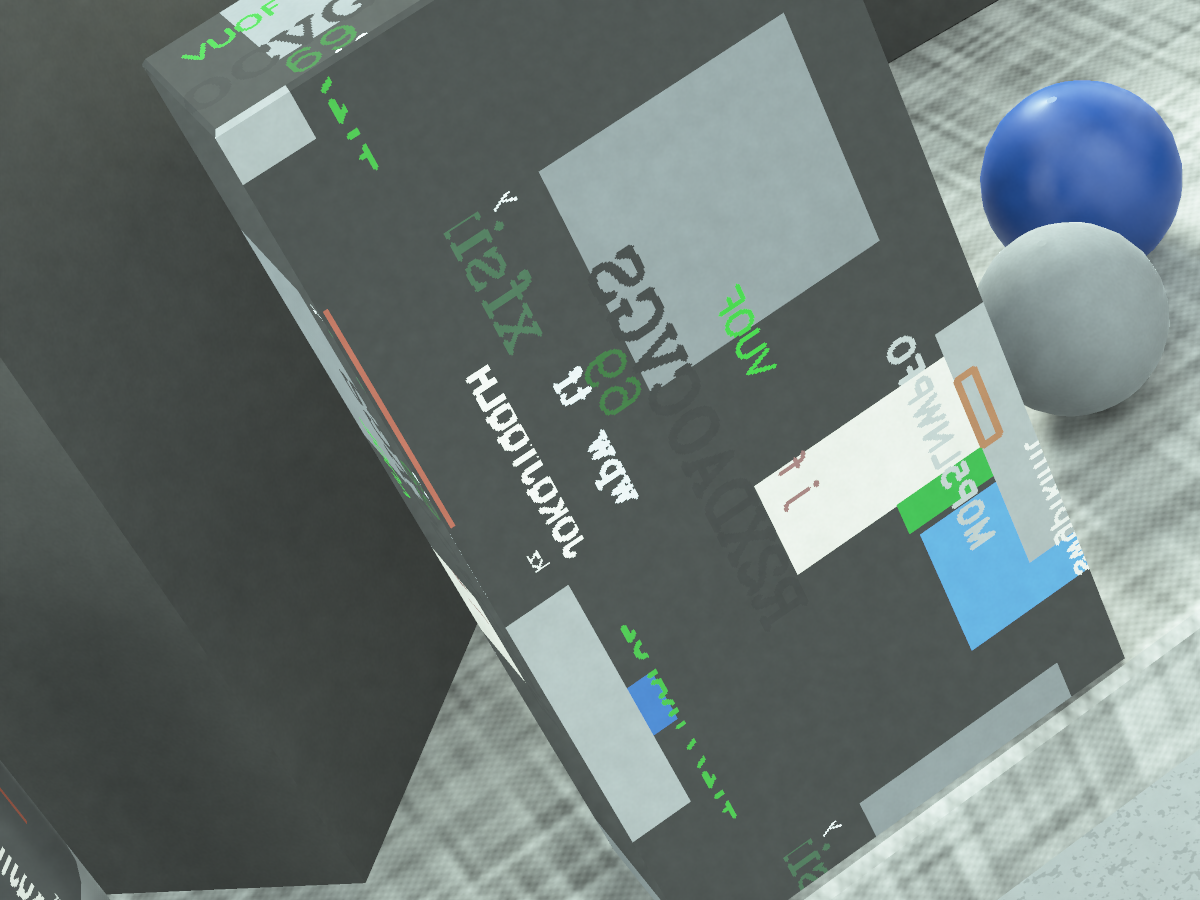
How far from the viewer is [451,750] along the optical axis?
52.0 cm

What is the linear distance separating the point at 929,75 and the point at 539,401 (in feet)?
0.97

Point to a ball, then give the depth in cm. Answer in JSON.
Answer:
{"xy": [1076, 316], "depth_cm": 49.3}

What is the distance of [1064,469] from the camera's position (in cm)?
50.9

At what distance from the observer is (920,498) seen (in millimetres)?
424

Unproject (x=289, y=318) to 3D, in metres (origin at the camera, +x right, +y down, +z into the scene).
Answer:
(-0.062, -0.026, 0.499)

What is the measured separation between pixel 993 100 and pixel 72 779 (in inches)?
11.24

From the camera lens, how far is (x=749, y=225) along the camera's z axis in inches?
15.24

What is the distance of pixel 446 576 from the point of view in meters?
0.54

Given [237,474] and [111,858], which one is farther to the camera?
[111,858]

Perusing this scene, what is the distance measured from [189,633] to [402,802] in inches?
2.96

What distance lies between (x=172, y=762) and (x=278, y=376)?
0.08 metres

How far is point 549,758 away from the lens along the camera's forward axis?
505 mm

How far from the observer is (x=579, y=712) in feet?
1.35

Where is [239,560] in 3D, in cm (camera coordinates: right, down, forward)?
(-6.9, 2.1, 47.5)

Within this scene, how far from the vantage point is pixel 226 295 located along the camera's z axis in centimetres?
48.1

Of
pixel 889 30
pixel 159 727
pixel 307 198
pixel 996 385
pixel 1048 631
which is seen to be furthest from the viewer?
pixel 889 30

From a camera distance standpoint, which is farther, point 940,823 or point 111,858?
point 111,858
